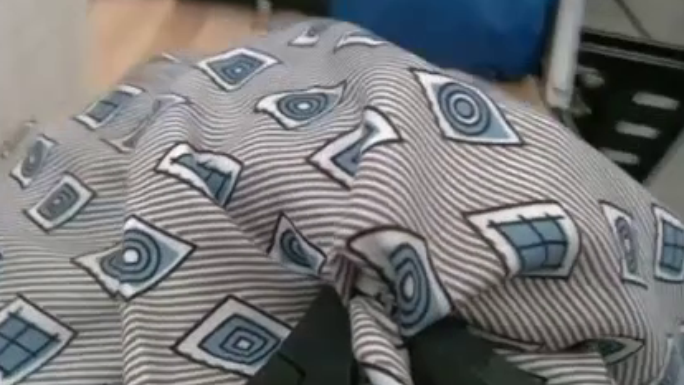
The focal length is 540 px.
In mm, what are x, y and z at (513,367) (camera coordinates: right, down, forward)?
(23, 24, 71)

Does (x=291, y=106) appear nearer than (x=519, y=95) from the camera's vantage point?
Yes

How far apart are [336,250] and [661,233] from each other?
0.077 m

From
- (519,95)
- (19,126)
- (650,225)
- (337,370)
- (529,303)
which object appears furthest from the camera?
(519,95)

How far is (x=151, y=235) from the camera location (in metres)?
0.107

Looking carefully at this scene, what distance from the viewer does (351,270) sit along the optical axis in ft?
0.300

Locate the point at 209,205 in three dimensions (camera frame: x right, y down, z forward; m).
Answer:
(-0.027, 0.003, 0.108)

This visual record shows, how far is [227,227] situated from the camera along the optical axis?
10.6 cm

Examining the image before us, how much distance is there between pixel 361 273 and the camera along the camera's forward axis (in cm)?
9.1

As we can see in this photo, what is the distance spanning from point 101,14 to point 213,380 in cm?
57.4

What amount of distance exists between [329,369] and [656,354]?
0.074 metres

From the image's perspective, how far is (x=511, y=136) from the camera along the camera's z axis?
0.110 meters

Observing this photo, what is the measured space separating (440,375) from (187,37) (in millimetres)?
551

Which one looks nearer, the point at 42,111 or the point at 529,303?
the point at 529,303

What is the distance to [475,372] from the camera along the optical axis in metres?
0.069

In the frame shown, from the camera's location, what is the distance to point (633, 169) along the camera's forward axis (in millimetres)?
716

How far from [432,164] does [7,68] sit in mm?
218

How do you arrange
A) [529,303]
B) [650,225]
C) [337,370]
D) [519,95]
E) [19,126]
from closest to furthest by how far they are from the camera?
[337,370] → [529,303] → [650,225] → [19,126] → [519,95]

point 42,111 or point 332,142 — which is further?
point 42,111

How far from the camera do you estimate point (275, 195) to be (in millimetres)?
103

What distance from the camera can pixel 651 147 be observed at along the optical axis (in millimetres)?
699

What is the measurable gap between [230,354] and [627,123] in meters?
0.708

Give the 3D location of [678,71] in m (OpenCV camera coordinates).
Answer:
(0.399, -0.143, 0.653)
